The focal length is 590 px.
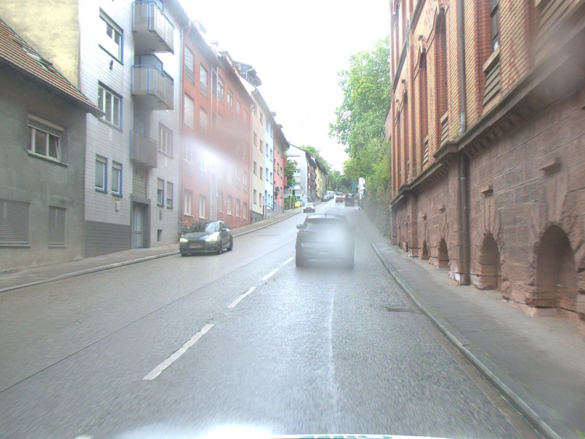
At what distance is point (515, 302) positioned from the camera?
9609 millimetres

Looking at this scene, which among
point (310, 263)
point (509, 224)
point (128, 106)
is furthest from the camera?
point (128, 106)

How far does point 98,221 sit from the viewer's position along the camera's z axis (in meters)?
22.9

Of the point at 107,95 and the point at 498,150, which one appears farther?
the point at 107,95

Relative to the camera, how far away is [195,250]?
25.0m

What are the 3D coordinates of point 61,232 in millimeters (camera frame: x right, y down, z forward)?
(-7686, 401, 19992)

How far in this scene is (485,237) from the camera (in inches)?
450

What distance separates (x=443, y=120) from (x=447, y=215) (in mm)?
2829

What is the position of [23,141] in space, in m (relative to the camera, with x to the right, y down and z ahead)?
(-7.92, -2.20, 17.67)

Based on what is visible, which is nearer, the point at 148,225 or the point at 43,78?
the point at 43,78

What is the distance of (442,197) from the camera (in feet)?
53.1

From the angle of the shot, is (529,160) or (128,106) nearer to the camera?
(529,160)

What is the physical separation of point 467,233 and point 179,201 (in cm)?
2344

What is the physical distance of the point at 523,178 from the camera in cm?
914

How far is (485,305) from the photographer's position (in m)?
9.58

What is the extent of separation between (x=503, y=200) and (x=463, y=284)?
288 centimetres

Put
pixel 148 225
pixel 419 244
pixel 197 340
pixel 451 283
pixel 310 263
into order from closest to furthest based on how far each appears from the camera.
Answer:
pixel 197 340
pixel 451 283
pixel 310 263
pixel 419 244
pixel 148 225

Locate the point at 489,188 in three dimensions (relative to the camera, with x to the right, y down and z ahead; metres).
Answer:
(3.66, -0.55, 10.87)

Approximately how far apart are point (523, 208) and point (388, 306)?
117 inches

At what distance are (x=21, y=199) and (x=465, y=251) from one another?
41.7 ft

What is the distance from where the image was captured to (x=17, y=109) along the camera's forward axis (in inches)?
683

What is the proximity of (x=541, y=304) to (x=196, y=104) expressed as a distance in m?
31.9

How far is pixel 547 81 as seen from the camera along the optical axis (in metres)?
7.42
